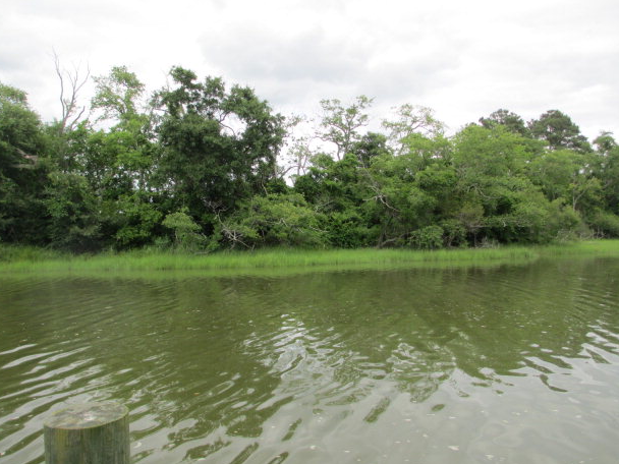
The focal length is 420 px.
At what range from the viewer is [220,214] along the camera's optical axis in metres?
25.4

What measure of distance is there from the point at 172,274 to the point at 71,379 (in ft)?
41.8

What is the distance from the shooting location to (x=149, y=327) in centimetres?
839

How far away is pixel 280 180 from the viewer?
90.8ft

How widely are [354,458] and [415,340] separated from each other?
3706 millimetres

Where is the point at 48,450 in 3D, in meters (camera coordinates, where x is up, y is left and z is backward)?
(-1.14, 1.36, -2.20)

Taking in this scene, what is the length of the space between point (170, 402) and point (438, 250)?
21942 millimetres

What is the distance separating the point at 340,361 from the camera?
20.1ft

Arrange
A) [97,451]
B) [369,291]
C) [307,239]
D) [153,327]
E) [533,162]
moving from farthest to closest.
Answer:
[533,162] → [307,239] → [369,291] → [153,327] → [97,451]

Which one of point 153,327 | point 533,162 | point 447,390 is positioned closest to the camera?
point 447,390

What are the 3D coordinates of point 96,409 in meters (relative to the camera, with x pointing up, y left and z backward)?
(-1.01, 1.21, -2.40)

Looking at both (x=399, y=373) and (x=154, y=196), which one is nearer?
(x=399, y=373)

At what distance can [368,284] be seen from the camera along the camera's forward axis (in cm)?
1408

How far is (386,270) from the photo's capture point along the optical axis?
61.6ft

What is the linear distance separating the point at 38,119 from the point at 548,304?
27.6 meters

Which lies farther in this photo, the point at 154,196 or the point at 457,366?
the point at 154,196

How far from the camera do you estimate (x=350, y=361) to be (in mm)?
6124

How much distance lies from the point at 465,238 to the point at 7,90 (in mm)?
30851

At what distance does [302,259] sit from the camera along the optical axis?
854 inches

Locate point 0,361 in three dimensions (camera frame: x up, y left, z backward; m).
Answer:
(-1.95, 4.64, -6.34)

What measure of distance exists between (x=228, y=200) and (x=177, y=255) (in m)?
5.27

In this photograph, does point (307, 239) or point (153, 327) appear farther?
point (307, 239)

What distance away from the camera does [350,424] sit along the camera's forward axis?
428cm
